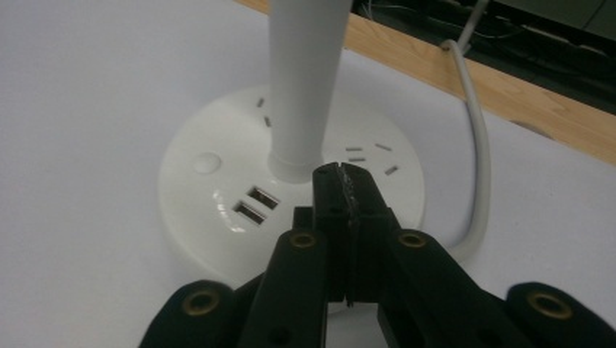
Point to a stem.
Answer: 301,80
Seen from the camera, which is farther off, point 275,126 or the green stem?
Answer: not in the image
